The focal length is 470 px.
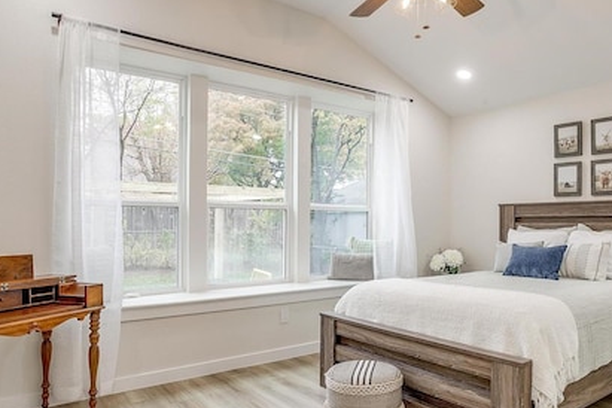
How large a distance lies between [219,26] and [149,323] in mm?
2263

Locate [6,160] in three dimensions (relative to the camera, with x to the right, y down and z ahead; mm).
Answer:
(-1727, -246, 3061)

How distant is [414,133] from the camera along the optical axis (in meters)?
4.90

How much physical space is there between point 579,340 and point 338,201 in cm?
286

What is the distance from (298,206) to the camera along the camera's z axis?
4.45 metres

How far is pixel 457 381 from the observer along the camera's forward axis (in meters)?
2.31

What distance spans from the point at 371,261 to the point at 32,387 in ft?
9.19

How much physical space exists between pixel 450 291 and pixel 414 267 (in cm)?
190

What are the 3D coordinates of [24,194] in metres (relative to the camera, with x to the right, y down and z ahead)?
(-1.66, -0.05, 3.10)

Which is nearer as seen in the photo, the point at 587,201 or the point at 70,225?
the point at 70,225

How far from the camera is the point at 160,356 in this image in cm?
345

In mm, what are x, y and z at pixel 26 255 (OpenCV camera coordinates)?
(-1607, 311, 2995)

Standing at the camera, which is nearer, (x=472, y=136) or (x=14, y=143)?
(x=14, y=143)

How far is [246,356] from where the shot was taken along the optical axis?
12.4 ft

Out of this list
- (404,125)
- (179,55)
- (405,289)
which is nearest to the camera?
(405,289)

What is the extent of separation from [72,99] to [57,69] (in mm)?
208

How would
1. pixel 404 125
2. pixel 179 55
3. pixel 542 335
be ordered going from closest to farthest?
1. pixel 542 335
2. pixel 179 55
3. pixel 404 125

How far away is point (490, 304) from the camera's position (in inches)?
91.4

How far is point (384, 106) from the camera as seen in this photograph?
4573mm

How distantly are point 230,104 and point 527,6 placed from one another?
2515 mm

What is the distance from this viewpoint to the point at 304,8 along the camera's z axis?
13.5 feet

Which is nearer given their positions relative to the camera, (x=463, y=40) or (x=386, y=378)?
(x=386, y=378)

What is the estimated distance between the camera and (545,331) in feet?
6.95
